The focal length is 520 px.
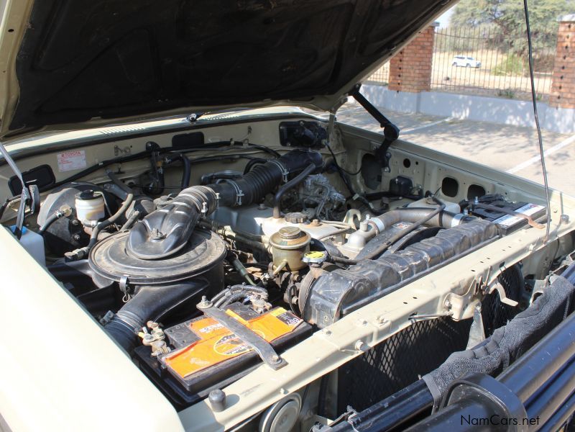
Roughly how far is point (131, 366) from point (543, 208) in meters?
2.03

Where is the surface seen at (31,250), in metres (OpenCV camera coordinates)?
(-0.90, 0.12, 1.82)

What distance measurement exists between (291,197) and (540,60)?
1426 cm

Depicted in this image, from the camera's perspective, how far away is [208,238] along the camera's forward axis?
201 centimetres

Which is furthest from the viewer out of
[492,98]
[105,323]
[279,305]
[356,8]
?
[492,98]

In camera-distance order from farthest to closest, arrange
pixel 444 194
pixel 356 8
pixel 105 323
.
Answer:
pixel 444 194, pixel 356 8, pixel 105 323

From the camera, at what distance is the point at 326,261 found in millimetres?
1971

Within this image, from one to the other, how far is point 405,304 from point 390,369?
0.23m

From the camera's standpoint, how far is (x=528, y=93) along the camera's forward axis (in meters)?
12.1

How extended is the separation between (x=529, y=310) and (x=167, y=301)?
4.03ft

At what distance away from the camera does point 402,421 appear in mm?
1313

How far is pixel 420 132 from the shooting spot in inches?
383

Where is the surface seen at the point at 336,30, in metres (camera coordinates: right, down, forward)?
(0.26, -0.96, 2.68)

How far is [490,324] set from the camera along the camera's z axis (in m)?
2.03

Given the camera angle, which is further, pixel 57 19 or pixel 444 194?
pixel 444 194

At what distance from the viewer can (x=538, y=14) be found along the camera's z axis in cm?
1691

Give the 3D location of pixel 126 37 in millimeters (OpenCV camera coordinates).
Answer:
(-646, -712, 2064)

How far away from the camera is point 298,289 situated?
6.01 ft

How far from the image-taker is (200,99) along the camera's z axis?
2832 mm

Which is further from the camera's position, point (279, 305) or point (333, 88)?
point (333, 88)

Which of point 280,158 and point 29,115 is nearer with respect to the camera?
point 29,115

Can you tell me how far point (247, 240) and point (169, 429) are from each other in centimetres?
144

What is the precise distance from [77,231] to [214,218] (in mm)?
674
